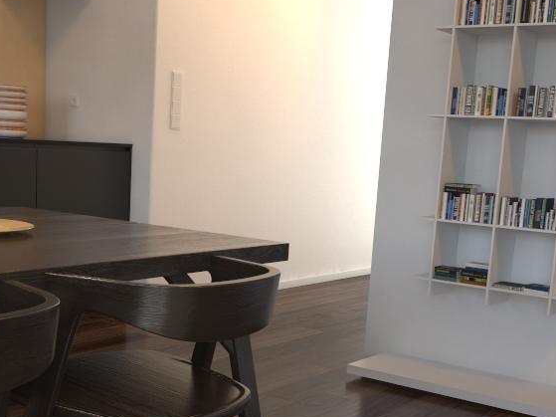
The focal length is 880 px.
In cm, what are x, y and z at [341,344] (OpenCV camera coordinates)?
(31, 65, 420)

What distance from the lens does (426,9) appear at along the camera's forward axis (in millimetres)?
3738

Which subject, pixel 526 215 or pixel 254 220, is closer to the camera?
pixel 526 215

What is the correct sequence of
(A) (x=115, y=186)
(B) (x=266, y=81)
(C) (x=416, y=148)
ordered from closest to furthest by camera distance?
(C) (x=416, y=148) < (A) (x=115, y=186) < (B) (x=266, y=81)

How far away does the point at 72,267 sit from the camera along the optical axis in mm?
1702

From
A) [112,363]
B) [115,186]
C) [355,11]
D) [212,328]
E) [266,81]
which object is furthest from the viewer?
[355,11]

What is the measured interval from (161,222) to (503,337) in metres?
1.99

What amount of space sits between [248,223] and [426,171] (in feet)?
6.04

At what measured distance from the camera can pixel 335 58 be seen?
602 cm

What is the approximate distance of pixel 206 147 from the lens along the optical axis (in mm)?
4999

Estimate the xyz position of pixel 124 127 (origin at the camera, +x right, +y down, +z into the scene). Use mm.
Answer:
(-820, -427, 4747)

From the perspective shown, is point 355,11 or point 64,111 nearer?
point 64,111

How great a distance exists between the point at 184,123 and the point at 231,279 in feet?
9.60

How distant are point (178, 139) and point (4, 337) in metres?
3.62

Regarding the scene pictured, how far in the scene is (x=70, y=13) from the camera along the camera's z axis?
195 inches

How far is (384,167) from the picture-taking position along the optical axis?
12.7 feet

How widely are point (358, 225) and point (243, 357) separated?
4.29 metres

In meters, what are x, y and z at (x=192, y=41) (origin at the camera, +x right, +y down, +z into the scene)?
(-0.46, -0.89, 4.83)

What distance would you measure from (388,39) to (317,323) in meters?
2.71

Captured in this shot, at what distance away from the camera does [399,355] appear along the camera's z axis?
3.79 meters

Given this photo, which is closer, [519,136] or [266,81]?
[519,136]

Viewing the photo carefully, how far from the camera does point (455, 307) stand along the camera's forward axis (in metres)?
3.68

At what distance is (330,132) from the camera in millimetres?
6063
